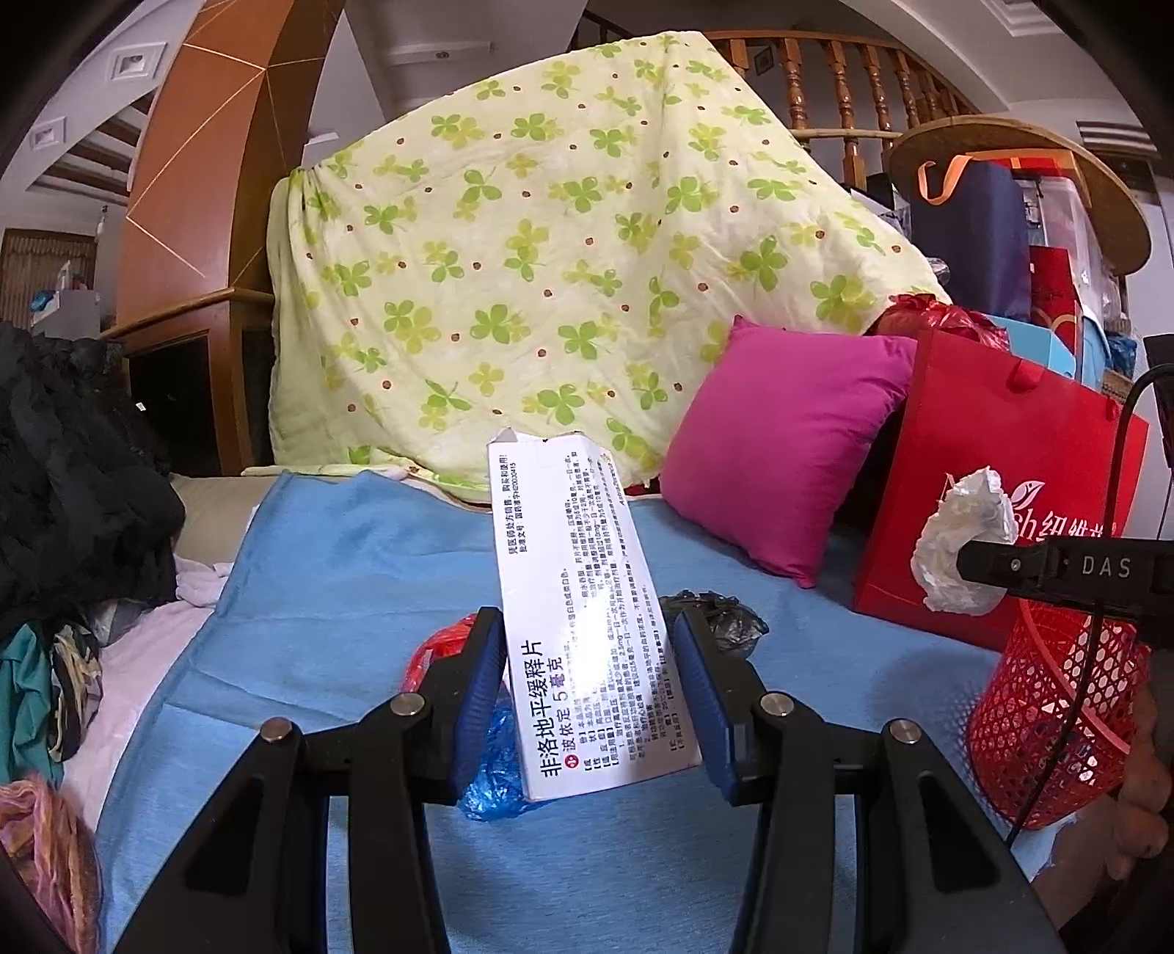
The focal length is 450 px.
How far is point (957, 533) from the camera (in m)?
0.151
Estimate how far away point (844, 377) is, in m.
0.495
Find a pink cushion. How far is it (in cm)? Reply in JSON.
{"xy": [768, 452], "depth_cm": 54.4}
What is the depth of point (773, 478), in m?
0.532
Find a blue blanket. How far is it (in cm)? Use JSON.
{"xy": [344, 574], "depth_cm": 51.6}
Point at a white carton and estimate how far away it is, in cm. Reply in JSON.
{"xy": [601, 710], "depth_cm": 9.8}
